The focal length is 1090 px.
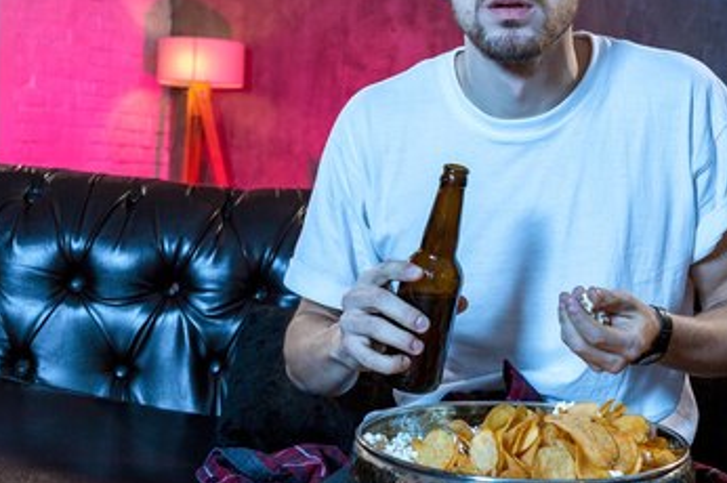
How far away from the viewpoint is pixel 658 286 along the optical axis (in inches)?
53.3

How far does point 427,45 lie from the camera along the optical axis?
5120mm

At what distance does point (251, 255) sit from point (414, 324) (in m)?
0.96

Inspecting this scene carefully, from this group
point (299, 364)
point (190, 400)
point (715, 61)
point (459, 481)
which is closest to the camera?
point (459, 481)

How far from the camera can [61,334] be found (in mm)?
2001

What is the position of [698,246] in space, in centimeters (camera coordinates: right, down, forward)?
(42, 1, 136)

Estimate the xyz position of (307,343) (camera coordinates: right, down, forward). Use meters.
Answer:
(-0.07, 0.12, 1.32)

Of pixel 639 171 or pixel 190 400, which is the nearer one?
pixel 639 171

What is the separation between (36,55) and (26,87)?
0.51 ft

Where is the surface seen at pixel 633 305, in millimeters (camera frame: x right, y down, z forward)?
(275, 65, 1110)

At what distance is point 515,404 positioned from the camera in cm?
114

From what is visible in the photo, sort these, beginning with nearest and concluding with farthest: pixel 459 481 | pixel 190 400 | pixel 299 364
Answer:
pixel 459 481 → pixel 299 364 → pixel 190 400

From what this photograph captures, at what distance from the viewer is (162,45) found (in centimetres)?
508

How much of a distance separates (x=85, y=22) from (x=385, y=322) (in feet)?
13.6

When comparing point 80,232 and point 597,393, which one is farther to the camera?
point 80,232

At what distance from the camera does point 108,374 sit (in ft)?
6.55

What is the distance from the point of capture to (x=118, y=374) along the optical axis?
6.55ft

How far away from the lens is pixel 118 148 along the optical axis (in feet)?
17.0

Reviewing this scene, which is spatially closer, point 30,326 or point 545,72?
point 545,72

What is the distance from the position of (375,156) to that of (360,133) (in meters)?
0.04

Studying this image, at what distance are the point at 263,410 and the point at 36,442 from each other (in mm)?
333

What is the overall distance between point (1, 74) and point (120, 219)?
2.57 metres

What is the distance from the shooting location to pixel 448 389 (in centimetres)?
137
